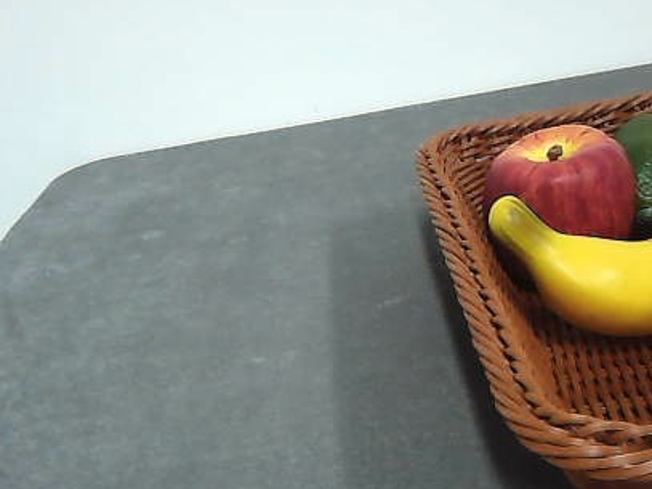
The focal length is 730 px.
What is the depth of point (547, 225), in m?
0.298
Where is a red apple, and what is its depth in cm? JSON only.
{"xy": [571, 170], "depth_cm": 32.4}
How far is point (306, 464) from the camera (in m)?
0.306
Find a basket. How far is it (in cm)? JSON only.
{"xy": [567, 382], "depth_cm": 30.7}
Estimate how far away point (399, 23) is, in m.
0.663
